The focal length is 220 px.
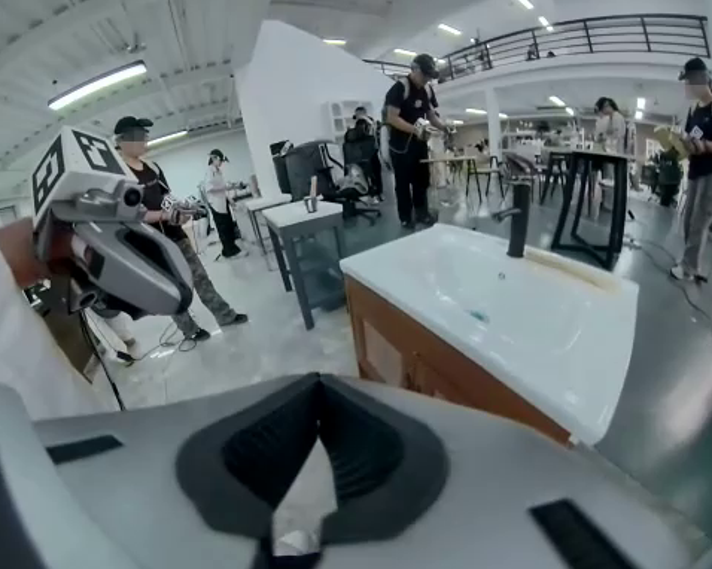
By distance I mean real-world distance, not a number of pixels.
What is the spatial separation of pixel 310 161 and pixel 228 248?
69.55 inches

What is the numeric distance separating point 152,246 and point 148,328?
2.378 metres

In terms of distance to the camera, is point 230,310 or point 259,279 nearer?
point 230,310

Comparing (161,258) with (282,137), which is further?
(282,137)

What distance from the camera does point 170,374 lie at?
121.4 cm

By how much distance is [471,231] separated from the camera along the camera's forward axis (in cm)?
65.6

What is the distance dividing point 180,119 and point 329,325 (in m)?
5.102

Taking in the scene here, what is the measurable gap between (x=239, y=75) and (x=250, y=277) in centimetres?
278.8

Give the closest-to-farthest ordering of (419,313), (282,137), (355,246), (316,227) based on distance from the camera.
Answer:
1. (419,313)
2. (316,227)
3. (355,246)
4. (282,137)

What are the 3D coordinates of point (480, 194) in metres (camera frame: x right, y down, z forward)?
(1.866, -1.276, 3.015)

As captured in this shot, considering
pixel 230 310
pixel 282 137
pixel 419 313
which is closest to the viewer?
pixel 419 313

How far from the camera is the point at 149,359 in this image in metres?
1.309

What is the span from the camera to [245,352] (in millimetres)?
1409

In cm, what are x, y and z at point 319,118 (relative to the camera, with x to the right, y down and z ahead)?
(-53.7, -275.9, 312.6)

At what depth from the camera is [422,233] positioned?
72.0 centimetres

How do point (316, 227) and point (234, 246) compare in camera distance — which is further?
point (234, 246)

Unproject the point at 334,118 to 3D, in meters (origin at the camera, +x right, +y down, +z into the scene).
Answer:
(-0.300, -2.880, 3.297)

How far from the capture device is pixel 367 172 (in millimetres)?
2495

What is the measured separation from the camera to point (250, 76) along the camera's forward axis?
2044mm

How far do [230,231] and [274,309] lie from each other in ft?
6.070

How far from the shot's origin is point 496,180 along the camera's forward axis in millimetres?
3281

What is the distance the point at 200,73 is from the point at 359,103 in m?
2.826

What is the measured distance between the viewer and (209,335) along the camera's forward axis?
1.553 m
